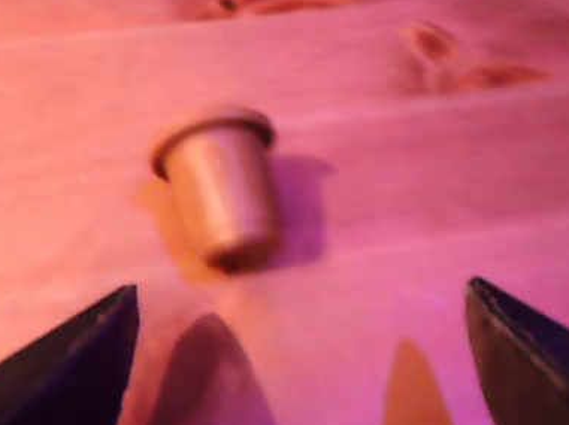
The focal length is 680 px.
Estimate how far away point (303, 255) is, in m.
0.162
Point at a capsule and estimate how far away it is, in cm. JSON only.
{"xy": [218, 185], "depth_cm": 14.7}
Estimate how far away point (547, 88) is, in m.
0.205
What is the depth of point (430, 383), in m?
0.143
